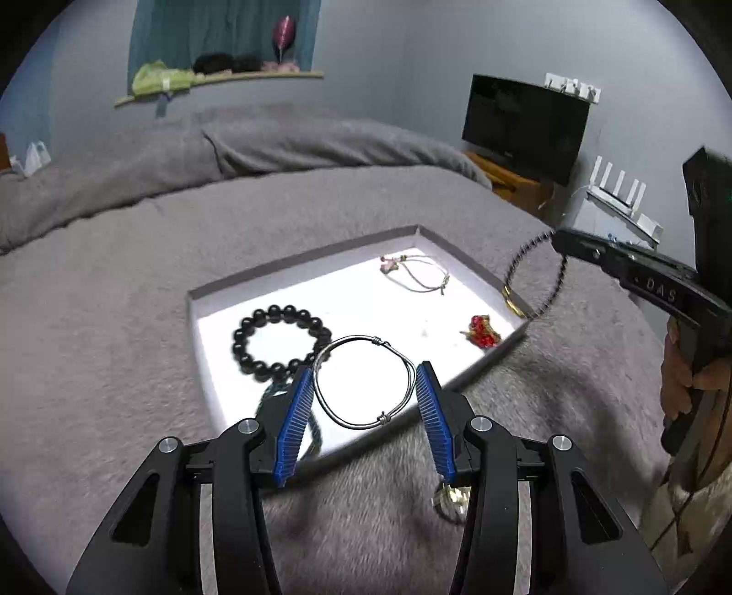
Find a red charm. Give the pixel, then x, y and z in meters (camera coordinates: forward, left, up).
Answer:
[481,330], at (0.258, -0.112, -0.027)

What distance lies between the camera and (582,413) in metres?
0.204

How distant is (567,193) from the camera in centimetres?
105.4

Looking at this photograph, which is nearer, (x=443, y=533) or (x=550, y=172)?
(x=443, y=533)

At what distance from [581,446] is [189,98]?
95.91 inches

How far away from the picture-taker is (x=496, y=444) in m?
0.065

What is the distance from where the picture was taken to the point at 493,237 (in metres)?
0.442

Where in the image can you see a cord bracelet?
[418,273]

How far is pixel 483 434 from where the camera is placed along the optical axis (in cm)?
6.9

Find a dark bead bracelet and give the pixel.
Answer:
[535, 274]

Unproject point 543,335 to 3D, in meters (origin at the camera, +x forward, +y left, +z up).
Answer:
(0.270, -0.198, -0.037)

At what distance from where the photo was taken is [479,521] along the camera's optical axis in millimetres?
42

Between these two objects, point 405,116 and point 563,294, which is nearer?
point 563,294

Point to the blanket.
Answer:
(114, 321)

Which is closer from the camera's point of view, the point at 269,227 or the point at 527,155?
the point at 269,227

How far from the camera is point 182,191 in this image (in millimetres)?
509

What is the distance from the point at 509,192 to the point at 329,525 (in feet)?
4.331

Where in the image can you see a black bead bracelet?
(279,343)

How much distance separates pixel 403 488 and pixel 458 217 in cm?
46.3

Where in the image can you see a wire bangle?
(364, 381)

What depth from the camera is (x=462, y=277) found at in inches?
12.85

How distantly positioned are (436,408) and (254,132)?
0.727 metres

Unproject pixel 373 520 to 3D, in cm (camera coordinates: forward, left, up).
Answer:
(13.7, -0.5, -13.5)
